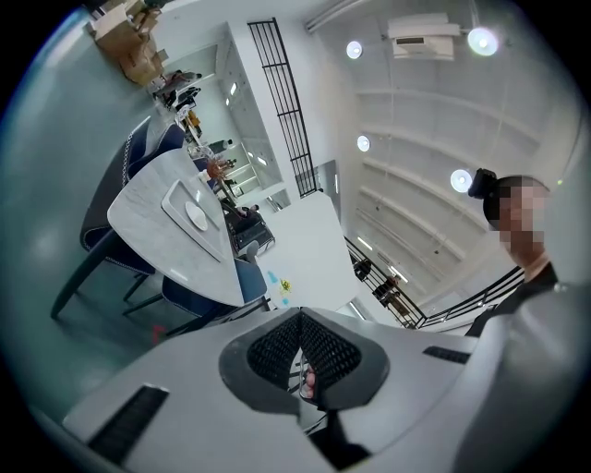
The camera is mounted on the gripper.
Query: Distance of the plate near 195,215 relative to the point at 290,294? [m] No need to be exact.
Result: Just about 1.50 m.
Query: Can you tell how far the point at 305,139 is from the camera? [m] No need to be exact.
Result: Maybe 3.92 m.
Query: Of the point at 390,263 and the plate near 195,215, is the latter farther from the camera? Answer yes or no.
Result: No
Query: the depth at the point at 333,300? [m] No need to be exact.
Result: Its depth is about 2.74 m.
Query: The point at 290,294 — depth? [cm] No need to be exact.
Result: Its depth is about 175 cm.
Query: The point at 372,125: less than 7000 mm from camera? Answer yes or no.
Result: Yes
